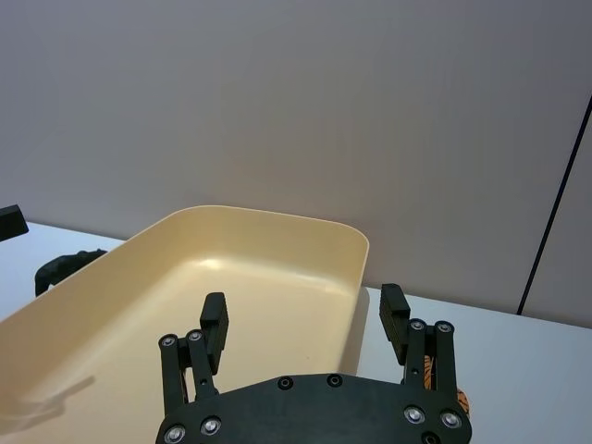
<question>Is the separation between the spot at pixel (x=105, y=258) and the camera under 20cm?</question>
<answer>No.</answer>
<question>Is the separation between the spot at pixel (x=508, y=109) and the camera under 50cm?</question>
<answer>Yes.</answer>
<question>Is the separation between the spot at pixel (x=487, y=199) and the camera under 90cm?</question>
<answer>Yes.</answer>
